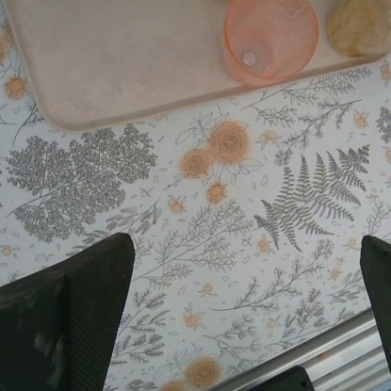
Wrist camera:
Should the TCP slide left or right to align with the tray at [123, 54]?
Answer: left
How far to go forward till I'm level with the tray at [123, 54]?
Answer: 25.9 cm
